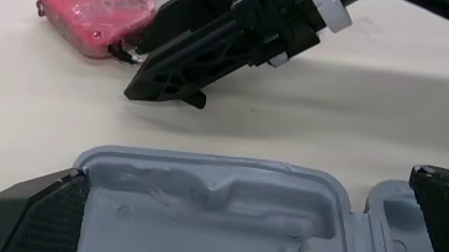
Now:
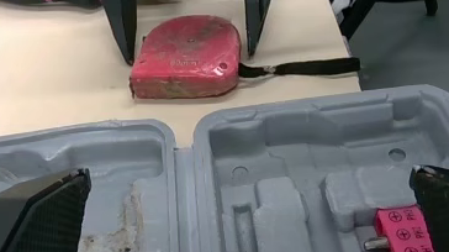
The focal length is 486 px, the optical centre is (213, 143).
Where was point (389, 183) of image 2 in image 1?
out of view
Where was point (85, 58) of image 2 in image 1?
hidden
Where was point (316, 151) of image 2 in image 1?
out of view
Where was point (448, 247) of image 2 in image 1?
on the gripper
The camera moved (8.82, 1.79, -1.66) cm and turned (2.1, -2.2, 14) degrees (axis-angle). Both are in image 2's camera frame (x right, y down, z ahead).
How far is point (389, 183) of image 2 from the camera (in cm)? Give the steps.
In image 1: out of view, so can't triangulate
Estimated depth ≈ 19.3 cm
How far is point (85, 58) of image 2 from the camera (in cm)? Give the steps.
In image 1: hidden, so can't triangulate
Estimated depth ≈ 31.6 cm
